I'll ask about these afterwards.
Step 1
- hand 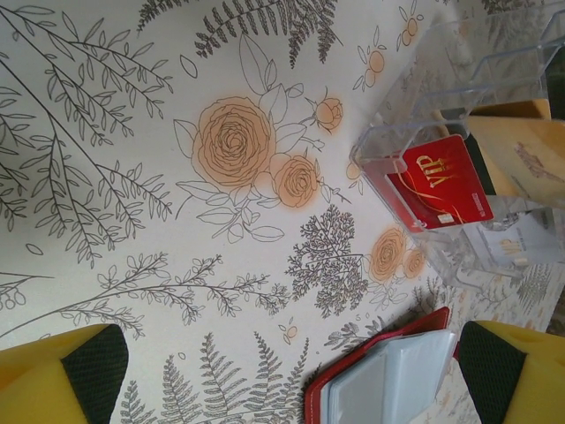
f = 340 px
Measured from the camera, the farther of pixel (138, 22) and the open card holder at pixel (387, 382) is the open card holder at pixel (387, 382).
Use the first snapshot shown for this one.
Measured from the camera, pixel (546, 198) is 201 mm away.
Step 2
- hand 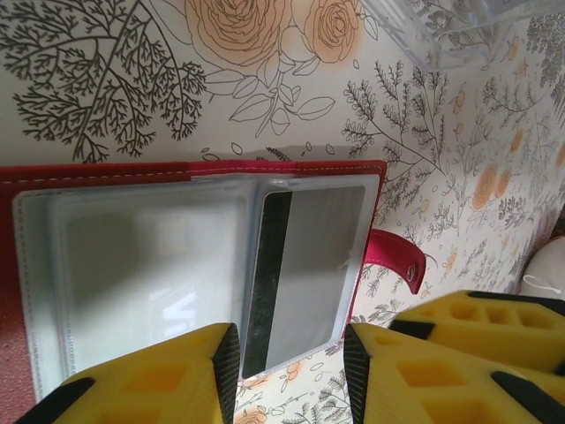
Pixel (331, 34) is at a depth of 131 mm.
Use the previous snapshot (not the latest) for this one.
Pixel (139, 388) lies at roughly 151 mm from the camera.
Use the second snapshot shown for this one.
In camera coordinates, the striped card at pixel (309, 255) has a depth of 147 mm.
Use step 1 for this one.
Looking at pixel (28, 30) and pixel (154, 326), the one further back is pixel (154, 326).
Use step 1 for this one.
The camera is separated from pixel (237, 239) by 164 mm.
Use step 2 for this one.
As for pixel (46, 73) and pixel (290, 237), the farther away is pixel (290, 237).
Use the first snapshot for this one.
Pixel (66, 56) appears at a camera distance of 107 mm.
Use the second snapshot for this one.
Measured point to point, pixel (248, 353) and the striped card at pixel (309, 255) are 48 mm apart.
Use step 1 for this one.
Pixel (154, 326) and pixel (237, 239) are 52 mm apart.
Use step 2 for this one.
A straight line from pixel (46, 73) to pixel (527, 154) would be 383 mm long.
